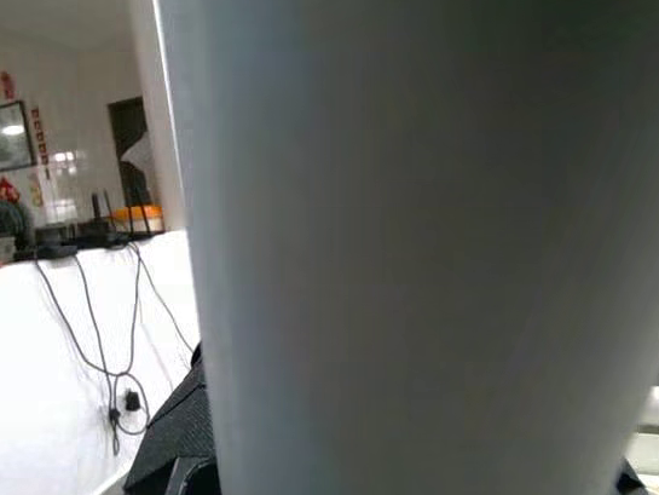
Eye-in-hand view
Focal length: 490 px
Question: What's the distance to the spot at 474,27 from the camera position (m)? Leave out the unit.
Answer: 0.038

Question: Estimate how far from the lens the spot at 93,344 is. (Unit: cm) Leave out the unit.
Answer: 122.7

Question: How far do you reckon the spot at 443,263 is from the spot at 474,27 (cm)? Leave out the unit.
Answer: 1.9

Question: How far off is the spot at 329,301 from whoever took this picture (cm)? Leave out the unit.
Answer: 4.7

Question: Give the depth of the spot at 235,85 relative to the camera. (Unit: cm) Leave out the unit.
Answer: 4.3

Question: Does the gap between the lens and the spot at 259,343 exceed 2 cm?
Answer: Yep

